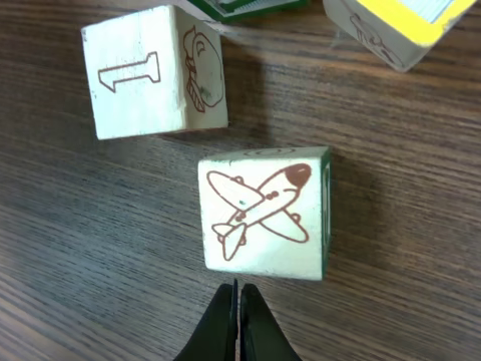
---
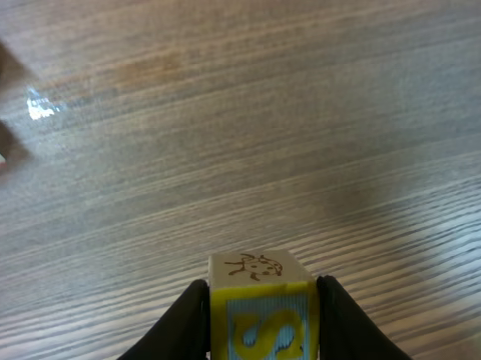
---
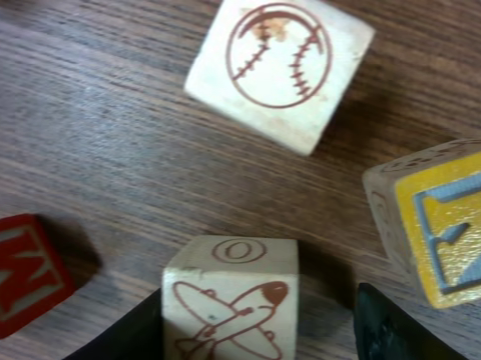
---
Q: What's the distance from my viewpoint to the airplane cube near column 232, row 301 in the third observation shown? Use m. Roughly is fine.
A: 0.07m, roughly.
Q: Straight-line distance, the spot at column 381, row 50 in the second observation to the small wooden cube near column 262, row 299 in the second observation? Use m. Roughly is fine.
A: Looks like 0.18m.
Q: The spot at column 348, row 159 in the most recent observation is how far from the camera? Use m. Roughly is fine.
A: The depth is 0.09m.
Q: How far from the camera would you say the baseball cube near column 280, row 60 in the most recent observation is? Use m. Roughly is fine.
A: Approximately 0.06m.
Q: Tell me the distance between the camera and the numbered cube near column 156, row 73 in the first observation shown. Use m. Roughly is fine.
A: Estimated at 0.08m.
